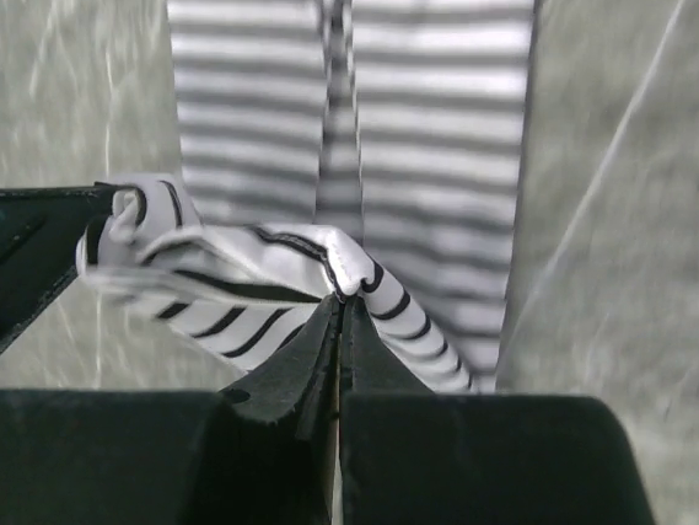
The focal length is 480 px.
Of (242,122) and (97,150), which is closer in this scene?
(242,122)

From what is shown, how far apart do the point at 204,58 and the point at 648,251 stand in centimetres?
25.3

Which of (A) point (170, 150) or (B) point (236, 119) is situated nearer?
(B) point (236, 119)

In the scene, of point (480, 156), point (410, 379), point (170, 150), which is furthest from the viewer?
point (170, 150)

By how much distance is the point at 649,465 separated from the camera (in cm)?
23.5

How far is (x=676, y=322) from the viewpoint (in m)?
0.211

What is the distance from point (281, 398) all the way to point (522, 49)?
0.639 feet

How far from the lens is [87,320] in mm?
395

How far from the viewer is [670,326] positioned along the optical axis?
0.698ft

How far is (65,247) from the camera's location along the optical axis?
196mm

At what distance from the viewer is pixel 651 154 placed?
19.7 cm

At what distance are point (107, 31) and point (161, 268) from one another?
0.659 feet

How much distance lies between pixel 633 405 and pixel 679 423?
0.021 meters

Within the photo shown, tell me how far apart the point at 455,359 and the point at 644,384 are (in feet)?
0.291

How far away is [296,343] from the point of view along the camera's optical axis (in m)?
0.103

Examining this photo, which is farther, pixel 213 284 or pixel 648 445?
pixel 648 445

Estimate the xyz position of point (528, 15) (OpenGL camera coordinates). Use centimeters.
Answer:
(7.7, 10.6, -20.1)

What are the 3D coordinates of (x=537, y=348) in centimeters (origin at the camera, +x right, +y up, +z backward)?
(9.5, -4.3, -24.2)

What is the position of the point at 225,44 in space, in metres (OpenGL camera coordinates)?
(-0.070, 0.122, -0.268)

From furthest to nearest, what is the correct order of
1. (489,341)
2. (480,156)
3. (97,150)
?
(97,150), (489,341), (480,156)

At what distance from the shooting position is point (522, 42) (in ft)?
0.673

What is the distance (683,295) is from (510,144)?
101 millimetres

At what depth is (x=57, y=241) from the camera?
194mm
